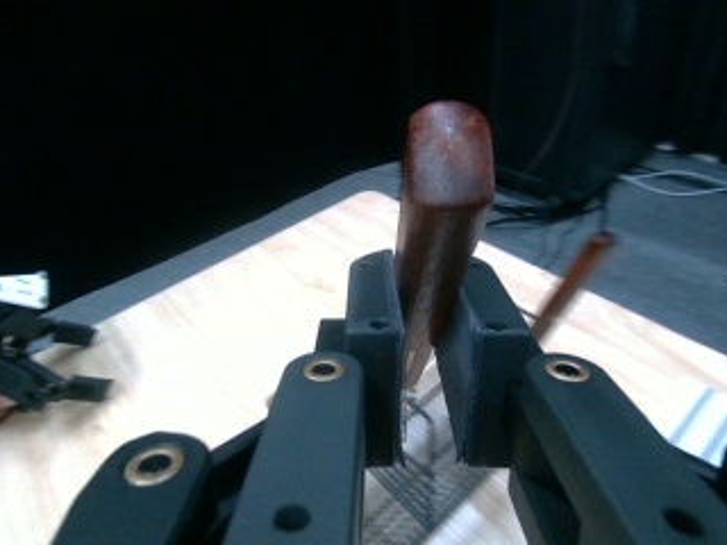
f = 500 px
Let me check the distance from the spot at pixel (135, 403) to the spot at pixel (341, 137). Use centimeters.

127.3 cm

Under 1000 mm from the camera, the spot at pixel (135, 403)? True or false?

true

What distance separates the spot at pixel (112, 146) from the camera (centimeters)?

111.9 cm

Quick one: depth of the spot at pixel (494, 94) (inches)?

66.4 in

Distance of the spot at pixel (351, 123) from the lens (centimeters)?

162.1 cm

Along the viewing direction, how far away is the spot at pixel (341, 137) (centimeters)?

161.3 cm

